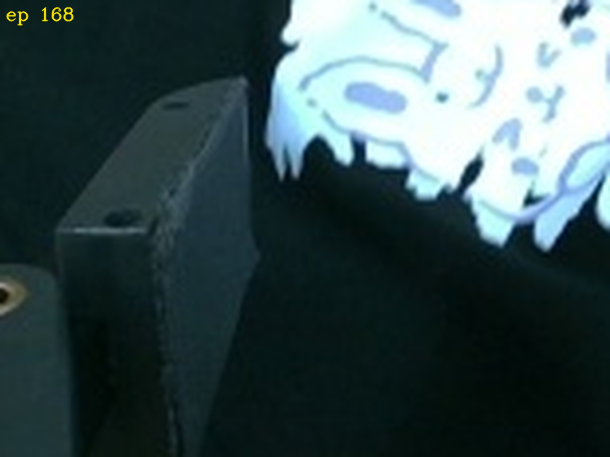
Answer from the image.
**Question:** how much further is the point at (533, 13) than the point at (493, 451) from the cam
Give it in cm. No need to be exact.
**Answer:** approximately 4 cm

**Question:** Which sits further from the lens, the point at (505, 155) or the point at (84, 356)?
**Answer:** the point at (505, 155)

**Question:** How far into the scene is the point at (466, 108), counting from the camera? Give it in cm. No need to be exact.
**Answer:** approximately 19 cm

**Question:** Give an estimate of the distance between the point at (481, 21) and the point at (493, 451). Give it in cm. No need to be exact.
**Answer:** approximately 10 cm

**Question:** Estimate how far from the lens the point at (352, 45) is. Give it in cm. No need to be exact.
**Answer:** approximately 20 cm

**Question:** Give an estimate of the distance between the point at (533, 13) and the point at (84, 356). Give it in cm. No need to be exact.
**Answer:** approximately 15 cm

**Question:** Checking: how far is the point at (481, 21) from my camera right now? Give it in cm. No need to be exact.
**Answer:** approximately 20 cm

